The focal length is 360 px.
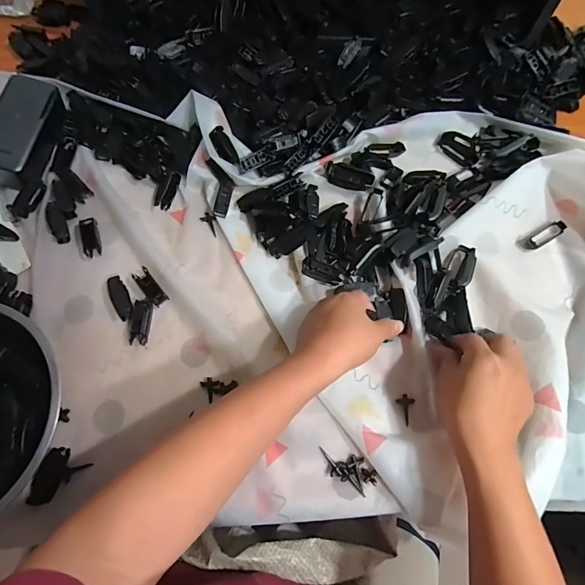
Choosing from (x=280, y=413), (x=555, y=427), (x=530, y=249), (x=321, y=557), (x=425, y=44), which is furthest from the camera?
(x=425, y=44)

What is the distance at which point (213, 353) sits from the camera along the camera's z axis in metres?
0.392

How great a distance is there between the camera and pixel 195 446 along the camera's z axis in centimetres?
25.9

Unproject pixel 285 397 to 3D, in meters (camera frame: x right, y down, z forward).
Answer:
(-0.006, 0.085, 0.292)

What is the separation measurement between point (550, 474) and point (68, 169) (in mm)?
618

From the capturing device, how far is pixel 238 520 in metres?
0.345

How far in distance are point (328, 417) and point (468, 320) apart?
7.35 inches

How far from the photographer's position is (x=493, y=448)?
296mm

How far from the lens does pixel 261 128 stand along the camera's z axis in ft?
1.493

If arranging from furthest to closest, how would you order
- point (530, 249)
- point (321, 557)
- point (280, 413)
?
point (530, 249)
point (321, 557)
point (280, 413)

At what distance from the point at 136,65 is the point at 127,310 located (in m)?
0.328

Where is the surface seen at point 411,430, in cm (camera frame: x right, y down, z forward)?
(11.9, 13.8, 36.6)

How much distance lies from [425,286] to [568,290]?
0.172 meters

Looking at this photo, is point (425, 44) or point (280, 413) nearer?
point (280, 413)

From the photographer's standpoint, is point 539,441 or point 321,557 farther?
point 321,557

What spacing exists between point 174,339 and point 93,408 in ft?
0.342

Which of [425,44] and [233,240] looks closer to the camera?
[233,240]

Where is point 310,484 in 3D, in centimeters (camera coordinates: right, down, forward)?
(1.7, 18.6, 35.3)

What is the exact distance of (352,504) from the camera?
349mm

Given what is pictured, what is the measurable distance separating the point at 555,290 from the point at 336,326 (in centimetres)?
28.0

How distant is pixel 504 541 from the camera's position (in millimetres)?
271

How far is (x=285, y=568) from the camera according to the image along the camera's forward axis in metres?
0.370

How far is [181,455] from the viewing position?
25.5 cm
